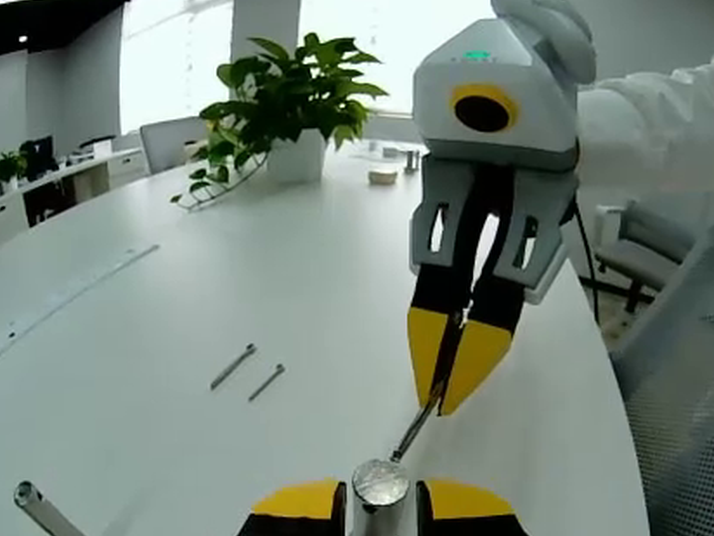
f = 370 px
how much farther is the spot at pixel [241, 264] compared to the spot at pixel [175, 490]
26.2 centimeters
how much farther is the spot at pixel [425, 118] compared to the spot at pixel [340, 498]
6.5 centimeters
how much farther is the spot at pixel [460, 196] compared to the spot at pixel [314, 490]
8.3 centimeters
